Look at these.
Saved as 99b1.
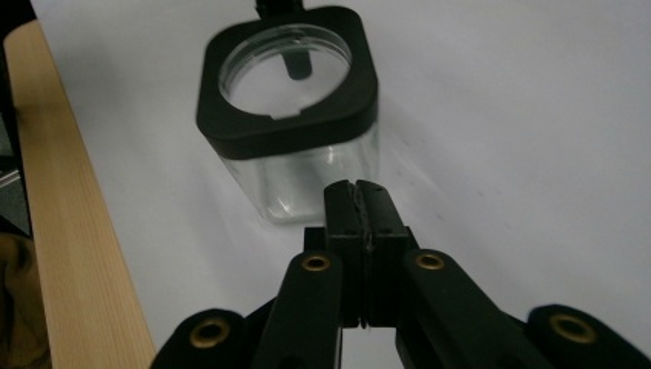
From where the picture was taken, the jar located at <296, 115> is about 12.3 cm away.
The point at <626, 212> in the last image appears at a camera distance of 17.1 cm.
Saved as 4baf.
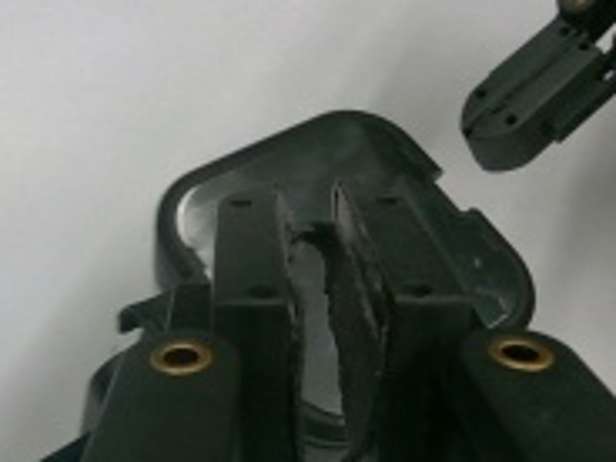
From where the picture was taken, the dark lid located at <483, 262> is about 18.2 cm away.
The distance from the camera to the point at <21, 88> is 28.4 cm.
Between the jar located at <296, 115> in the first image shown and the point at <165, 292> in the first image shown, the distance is 13.0 cm.
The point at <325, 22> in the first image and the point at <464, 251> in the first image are 13.2 cm apart.
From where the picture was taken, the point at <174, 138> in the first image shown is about 24.1 cm away.
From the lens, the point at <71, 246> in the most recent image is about 25.1 cm away.
